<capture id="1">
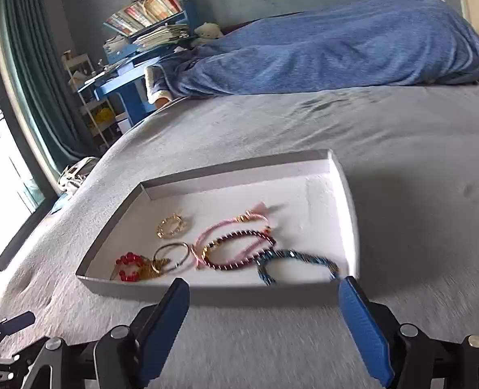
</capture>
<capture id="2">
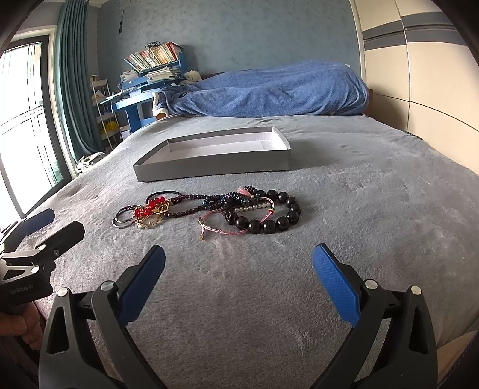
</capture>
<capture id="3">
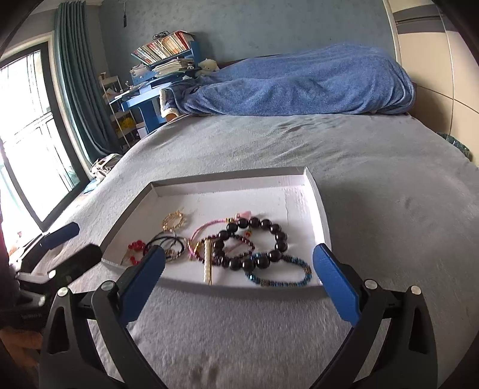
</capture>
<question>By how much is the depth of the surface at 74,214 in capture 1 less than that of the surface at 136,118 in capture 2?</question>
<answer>1320 mm</answer>
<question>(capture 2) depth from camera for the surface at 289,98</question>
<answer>932 mm</answer>
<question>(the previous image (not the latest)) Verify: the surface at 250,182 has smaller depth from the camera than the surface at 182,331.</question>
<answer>No</answer>
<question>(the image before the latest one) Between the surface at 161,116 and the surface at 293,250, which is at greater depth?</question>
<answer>The surface at 161,116</answer>
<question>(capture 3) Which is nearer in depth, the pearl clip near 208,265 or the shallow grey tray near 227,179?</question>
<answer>The pearl clip</answer>
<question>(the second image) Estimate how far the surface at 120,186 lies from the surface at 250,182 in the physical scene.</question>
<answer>273 mm</answer>
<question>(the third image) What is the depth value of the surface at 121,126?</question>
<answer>1747 mm</answer>
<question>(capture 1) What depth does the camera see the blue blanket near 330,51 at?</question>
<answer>744 mm</answer>
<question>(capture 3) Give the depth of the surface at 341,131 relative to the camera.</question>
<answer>471 mm</answer>
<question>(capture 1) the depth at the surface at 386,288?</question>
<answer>162 mm</answer>
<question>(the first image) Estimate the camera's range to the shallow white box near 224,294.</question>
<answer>178 mm</answer>
